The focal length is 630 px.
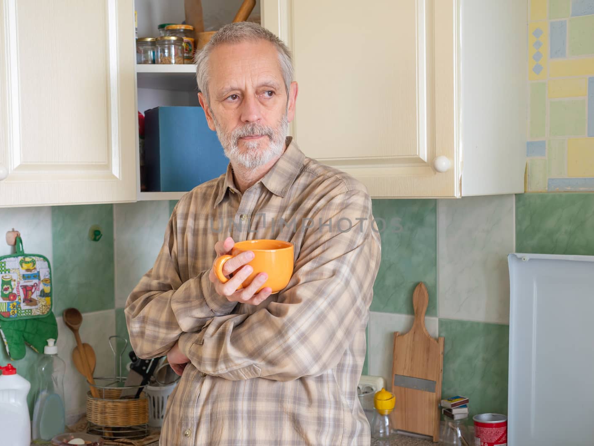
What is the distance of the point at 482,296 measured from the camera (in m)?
1.70

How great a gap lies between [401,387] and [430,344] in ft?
0.51

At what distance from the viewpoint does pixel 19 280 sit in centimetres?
179

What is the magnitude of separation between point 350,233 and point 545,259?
26.3 inches

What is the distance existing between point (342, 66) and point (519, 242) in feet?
2.15

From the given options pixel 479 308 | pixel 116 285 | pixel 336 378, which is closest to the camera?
pixel 336 378

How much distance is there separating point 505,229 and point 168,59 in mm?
1044

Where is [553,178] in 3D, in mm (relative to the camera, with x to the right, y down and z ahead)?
(655, -113, 1587)

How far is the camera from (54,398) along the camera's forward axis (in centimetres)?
180

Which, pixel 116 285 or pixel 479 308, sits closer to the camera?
pixel 479 308

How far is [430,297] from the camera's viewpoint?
178 centimetres

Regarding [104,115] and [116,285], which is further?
[116,285]

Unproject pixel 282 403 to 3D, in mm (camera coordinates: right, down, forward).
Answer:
(-27, 333, 1160)

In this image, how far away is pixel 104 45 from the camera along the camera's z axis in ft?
5.17

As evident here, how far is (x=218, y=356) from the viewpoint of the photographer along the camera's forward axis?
43.9 inches

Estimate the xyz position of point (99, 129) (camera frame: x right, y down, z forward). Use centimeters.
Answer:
(-49, -23, 157)

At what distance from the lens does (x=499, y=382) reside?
1678 mm

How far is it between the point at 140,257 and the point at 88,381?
455mm

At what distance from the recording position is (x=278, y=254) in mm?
1025

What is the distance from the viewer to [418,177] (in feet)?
4.57

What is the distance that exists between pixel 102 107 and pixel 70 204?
28 cm

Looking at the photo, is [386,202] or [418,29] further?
[386,202]

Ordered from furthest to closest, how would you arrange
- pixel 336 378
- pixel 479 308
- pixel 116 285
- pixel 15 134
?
pixel 116 285 > pixel 479 308 > pixel 15 134 > pixel 336 378
